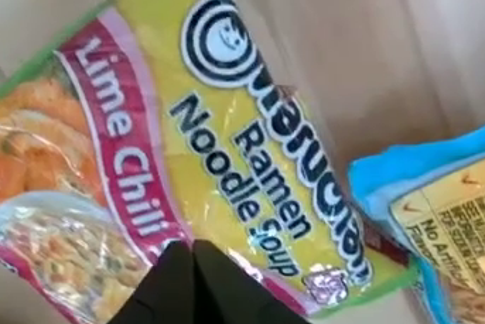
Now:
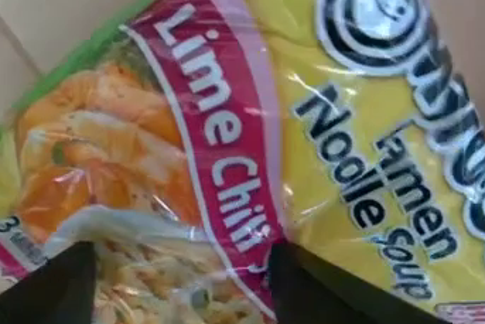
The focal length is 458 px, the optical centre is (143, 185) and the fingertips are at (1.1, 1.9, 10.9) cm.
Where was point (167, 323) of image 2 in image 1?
[91, 277]
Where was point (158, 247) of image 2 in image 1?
[78, 220]
